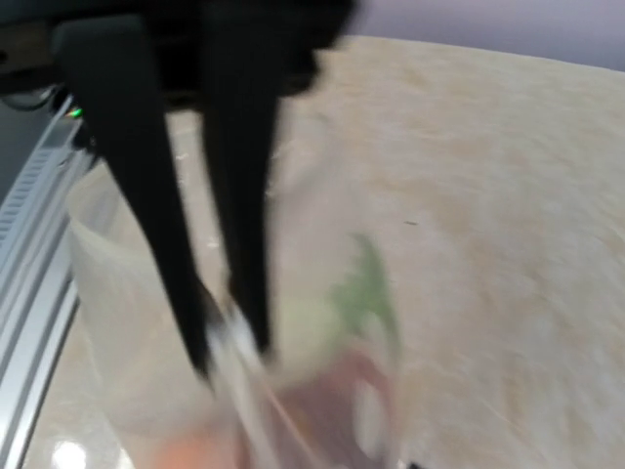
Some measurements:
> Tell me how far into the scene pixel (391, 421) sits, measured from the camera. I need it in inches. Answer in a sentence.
Pixel (391, 421) sits 14.3 in from the camera.
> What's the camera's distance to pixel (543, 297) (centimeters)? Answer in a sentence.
The camera sees pixel (543, 297) at a depth of 43.0 cm.
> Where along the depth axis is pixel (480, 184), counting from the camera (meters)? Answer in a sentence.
Looking through the camera, pixel (480, 184) is about 0.512 m away.
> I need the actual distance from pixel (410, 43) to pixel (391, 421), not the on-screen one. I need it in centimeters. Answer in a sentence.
The direct distance between pixel (410, 43) and pixel (391, 421) works out to 52.4 cm.
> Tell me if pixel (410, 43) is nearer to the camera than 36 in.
Yes
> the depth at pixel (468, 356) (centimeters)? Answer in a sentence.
The distance from the camera to pixel (468, 356) is 39.6 cm.
